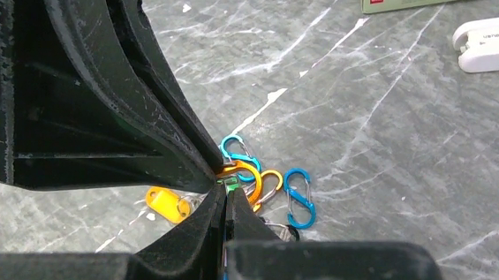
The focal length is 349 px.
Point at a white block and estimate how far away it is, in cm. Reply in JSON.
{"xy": [490, 30], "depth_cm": 28.8}
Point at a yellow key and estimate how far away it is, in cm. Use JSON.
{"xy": [165, 204], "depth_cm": 31.3}
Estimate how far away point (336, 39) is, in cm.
35.6
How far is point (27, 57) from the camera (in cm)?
9.2
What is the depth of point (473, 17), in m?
0.332
